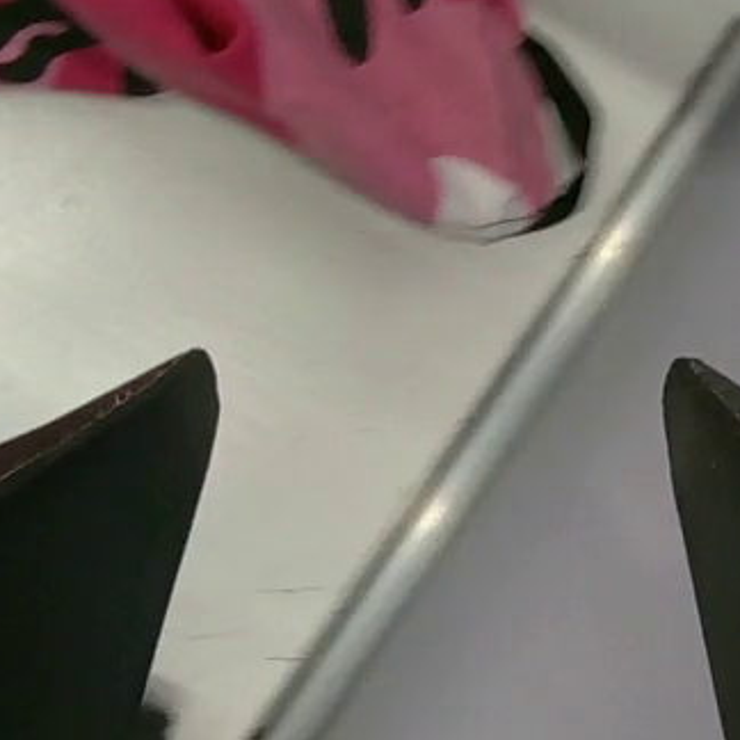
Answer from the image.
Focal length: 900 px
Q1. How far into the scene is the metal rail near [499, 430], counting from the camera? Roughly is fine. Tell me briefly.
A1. The camera is separated from the metal rail near [499, 430] by 364 millimetres.

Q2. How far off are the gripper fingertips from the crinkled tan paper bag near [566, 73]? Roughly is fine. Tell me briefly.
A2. The camera can't see the crinkled tan paper bag from here.

